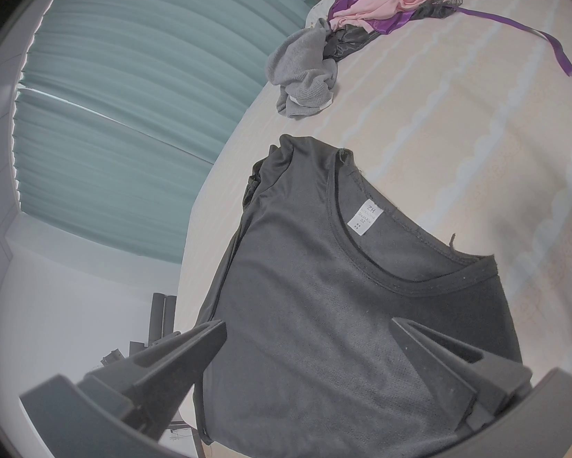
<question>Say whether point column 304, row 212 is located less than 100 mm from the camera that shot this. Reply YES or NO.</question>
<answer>NO</answer>
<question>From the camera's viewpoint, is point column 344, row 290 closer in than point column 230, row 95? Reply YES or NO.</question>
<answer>YES</answer>
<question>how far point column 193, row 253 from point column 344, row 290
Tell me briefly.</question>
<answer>About 797 mm apart.</answer>
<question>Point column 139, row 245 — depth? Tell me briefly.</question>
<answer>Looks like 2004 mm.</answer>
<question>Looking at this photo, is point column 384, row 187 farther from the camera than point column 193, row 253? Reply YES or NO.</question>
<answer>NO</answer>
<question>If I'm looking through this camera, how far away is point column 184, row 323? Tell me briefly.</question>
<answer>633 mm from the camera.</answer>
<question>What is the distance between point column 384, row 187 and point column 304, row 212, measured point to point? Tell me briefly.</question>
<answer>Looks like 103 mm.</answer>
